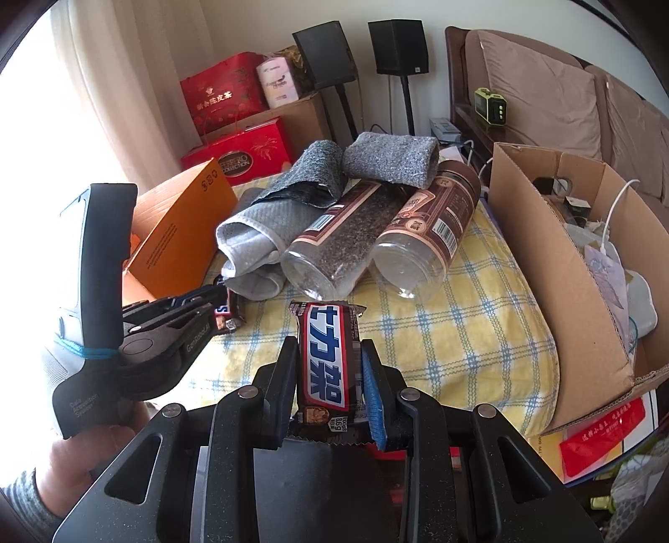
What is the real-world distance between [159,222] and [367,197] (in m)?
0.212

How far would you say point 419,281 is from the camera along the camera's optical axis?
183mm

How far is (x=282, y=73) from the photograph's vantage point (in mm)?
574

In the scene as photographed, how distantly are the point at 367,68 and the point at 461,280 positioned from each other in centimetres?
96.1

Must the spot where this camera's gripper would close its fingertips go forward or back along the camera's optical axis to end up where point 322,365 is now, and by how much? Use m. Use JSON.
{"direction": "back", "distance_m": 0.030}

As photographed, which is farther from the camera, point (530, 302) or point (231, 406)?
point (530, 302)

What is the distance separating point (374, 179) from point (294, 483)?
0.936ft

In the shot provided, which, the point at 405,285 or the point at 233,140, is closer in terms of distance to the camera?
the point at 405,285

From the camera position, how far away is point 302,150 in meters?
0.720

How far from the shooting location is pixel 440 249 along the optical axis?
0.571ft

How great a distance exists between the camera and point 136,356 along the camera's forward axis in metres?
0.087

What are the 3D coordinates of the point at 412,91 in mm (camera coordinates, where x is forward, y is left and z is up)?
(814, -348, 764)

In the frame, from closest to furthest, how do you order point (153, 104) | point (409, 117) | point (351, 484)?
1. point (351, 484)
2. point (153, 104)
3. point (409, 117)

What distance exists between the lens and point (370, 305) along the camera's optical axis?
0.712 ft

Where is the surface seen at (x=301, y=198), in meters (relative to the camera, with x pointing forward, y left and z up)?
(0.235, 0.025, 0.075)

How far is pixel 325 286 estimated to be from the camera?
0.203 metres

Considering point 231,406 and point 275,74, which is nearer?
point 231,406

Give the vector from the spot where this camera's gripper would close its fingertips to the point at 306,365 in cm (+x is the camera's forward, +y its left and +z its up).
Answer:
(-3.0, 1.0, 0.1)

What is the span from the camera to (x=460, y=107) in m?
0.684

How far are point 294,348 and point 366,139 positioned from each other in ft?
0.697

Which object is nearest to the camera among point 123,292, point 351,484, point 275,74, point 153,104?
point 351,484

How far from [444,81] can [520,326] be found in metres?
1.068

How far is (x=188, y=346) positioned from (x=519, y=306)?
0.790 ft

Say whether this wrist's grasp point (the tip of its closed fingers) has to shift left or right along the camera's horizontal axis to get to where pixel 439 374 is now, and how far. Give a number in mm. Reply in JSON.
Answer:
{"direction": "right", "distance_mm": 78}

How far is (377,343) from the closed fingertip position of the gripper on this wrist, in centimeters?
7.5

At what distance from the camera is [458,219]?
0.195 meters

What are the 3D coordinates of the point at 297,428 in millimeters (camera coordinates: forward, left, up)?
(88, 12, -59)
